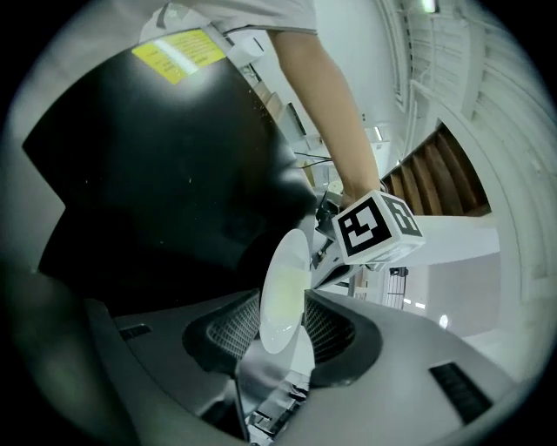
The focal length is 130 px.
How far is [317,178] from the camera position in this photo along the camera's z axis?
8.411ft
